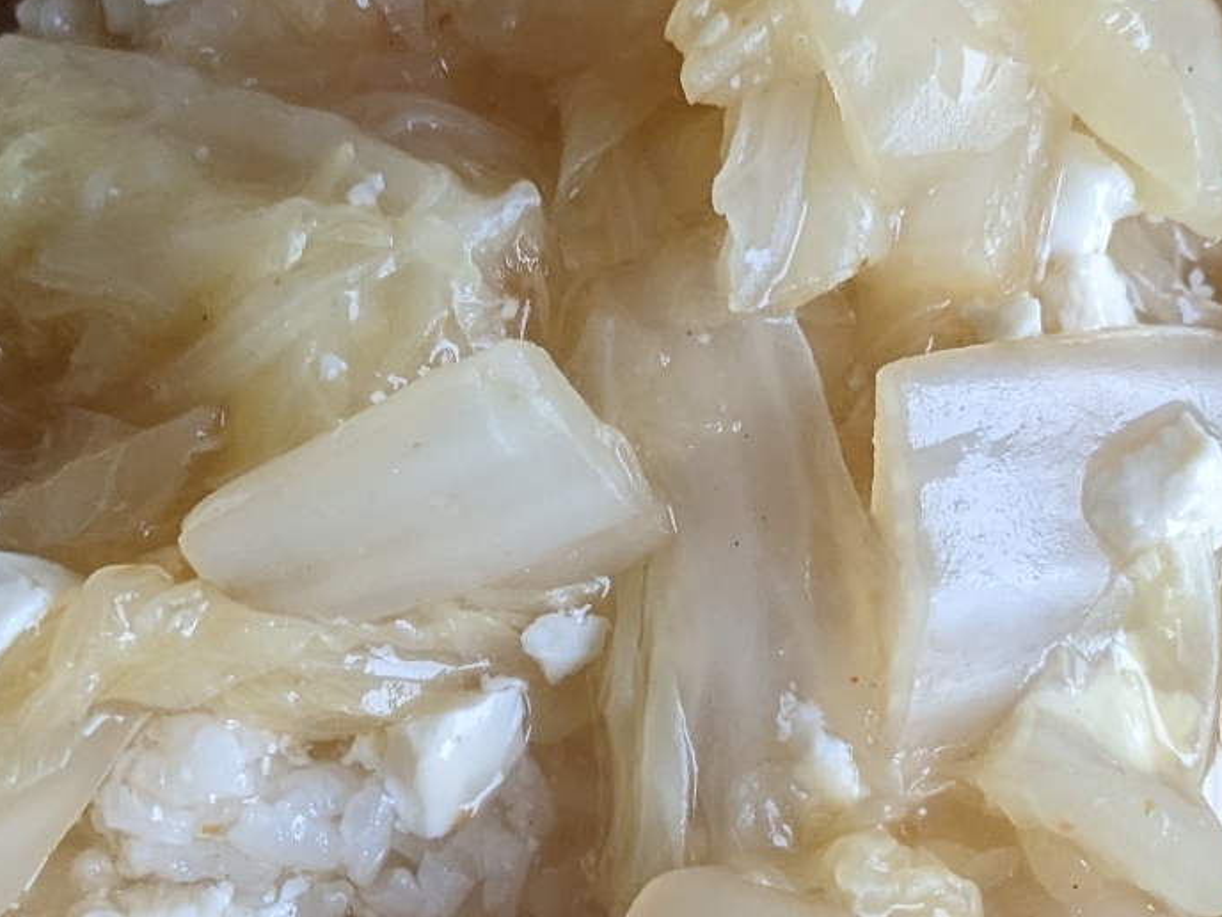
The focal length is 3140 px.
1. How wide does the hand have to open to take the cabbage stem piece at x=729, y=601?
Around 1.8 centimeters, I'd say.
